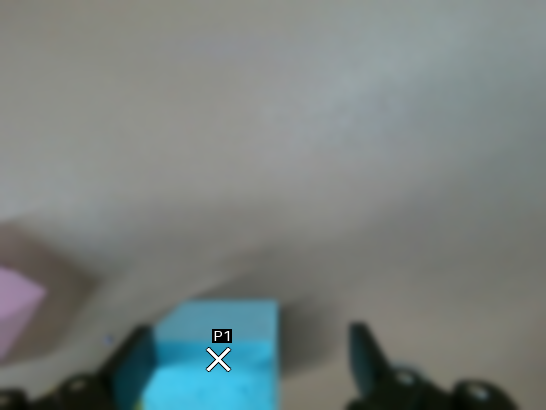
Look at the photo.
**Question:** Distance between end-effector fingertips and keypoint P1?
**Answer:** about 24mm

